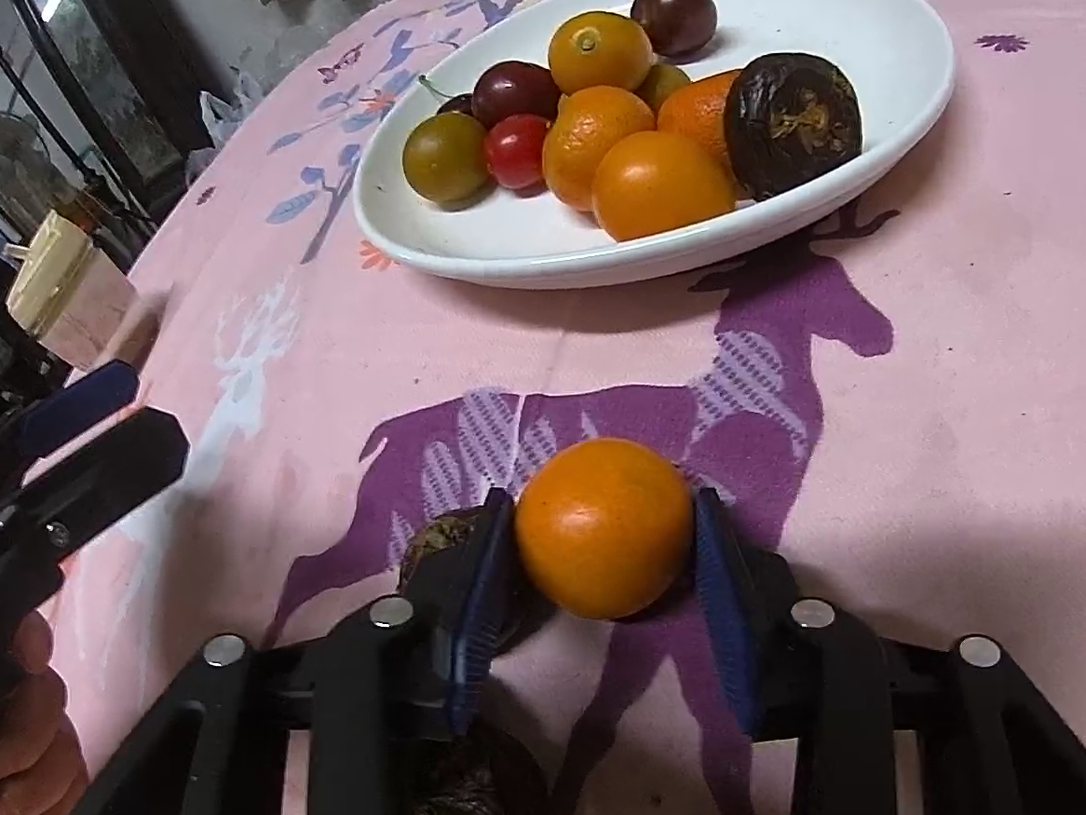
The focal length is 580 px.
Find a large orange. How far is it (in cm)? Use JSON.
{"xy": [603, 522], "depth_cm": 10.5}
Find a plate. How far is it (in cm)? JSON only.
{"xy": [872, 26], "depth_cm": 20.0}
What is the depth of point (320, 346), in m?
0.219
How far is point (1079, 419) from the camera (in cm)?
10.2
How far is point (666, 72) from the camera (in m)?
0.194
